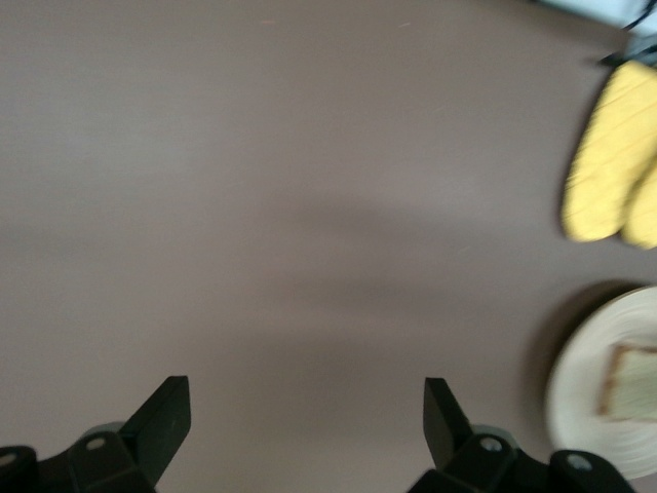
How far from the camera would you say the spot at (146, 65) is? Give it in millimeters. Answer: The camera is 415 mm from the spot at (146, 65).
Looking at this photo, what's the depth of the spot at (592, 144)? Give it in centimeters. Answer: That's 51.2 cm.
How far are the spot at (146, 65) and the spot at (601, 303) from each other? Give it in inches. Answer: approx 26.4 in
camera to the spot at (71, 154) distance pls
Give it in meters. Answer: 0.417 m from the camera.
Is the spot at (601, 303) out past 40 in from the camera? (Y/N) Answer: N
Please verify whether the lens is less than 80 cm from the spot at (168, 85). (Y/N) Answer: Y
